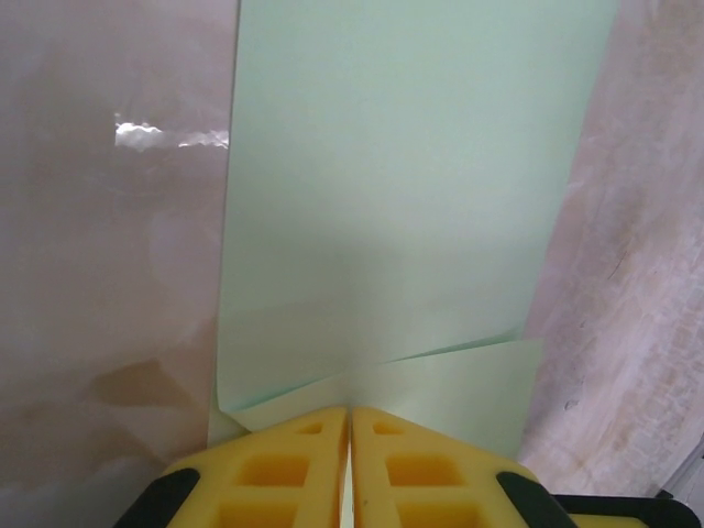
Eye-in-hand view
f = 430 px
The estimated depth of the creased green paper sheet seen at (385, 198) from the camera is 0.08m.
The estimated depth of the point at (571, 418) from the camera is 0.19m.
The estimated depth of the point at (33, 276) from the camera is 0.05m.
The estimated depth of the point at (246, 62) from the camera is 0.06m.
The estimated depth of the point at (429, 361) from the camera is 0.11m.
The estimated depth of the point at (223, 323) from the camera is 0.07m.
